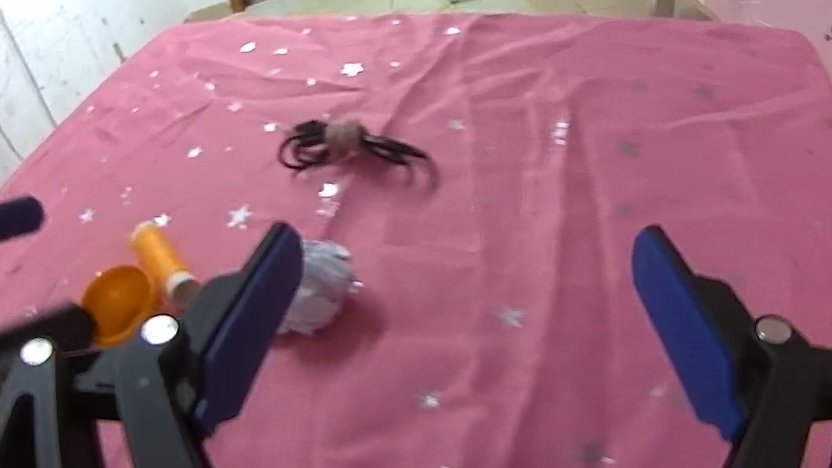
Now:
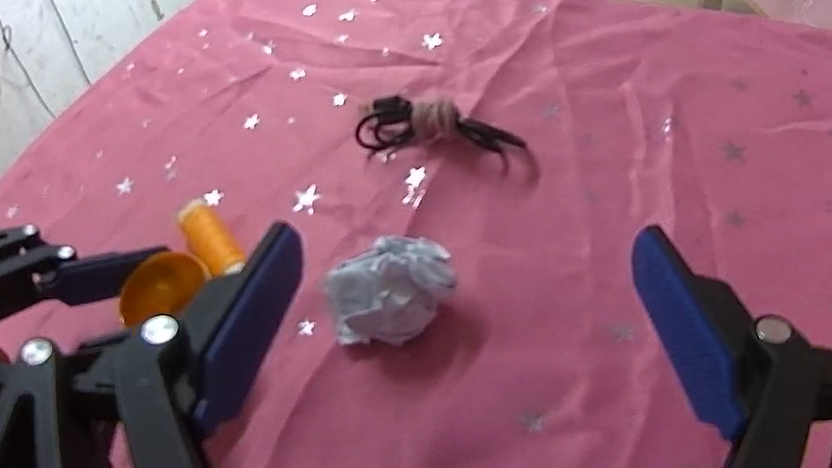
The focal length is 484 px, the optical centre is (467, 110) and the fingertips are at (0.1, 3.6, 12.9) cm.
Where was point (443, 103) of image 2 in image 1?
[351, 123]
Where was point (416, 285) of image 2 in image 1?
[319, 280]
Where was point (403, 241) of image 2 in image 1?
[311, 244]
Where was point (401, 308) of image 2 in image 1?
[306, 300]
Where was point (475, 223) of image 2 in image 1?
[380, 227]
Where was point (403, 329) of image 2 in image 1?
[310, 319]
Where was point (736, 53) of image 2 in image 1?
[638, 55]
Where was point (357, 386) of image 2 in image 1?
[277, 371]
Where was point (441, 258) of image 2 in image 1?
[341, 256]
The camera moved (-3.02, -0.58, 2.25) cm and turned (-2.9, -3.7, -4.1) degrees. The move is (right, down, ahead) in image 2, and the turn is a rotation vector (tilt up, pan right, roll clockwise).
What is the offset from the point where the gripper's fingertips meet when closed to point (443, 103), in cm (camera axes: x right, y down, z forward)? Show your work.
Match in image 1: (351, 123)
Lens distortion: small
With the camera's turn undone = (351, 123) rotated by (2.9, 3.7, 4.1) degrees = (384, 91)
Parallax in x = 384 - 443 = -59 px
Pixels from centre = 384 - 467 = -83 px
Depth = (focal length * move right - pixels from centre * move ahead) / parallax = (484 * (-3.02) - (-83) * 2.25) / (-59) = (-1461.68 - (-186.75)) / (-59) = -1274.93 / (-59) = 21.6 cm
Right of the camera = (x - centre x) * depth / focal length = (443 - 467) * 21.6 / 484 = -1.1 cm
Down from the camera = (y - centre y) * depth / focal length = (103 - 110) * 21.6 / 484 = -0.3 cm
From the fingertips = (right, down, depth) - fingertips = (-1.1, -0.3, 21.6) - (0.1, 3.6, 12.9) = (-1.2, -3.9, 8.7) cm
Between the fingers? no
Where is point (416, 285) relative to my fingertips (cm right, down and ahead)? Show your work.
Match in image 1: (319, 280)
Lens distortion: too large to triangulate
Depth by eye ~ 14.4 cm
Right of the camera ~ -1.6 cm
Down from the camera ~ 5.5 cm
From the fingertips = (right, down, depth) - fingertips = (-1.6, 5.5, 14.4) - (0.1, 3.6, 12.9) = (-1.7, 1.9, 1.5) cm
Between the fingers? no
